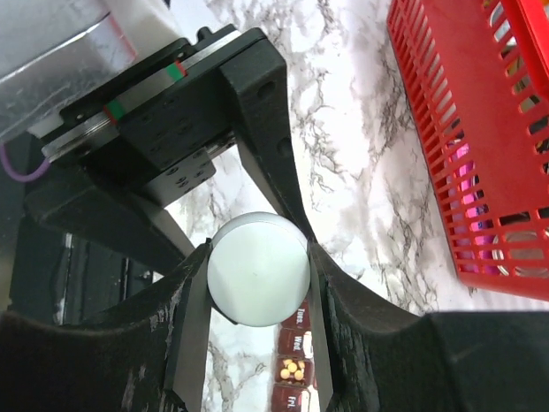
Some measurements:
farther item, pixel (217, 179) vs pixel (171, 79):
pixel (217, 179)
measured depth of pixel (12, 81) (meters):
0.062
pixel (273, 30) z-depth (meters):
0.487
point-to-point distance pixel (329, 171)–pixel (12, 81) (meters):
0.396
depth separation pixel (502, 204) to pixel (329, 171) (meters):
0.142
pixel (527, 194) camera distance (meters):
0.265
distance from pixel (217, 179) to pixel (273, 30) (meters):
0.233
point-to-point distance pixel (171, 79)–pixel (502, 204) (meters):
0.299
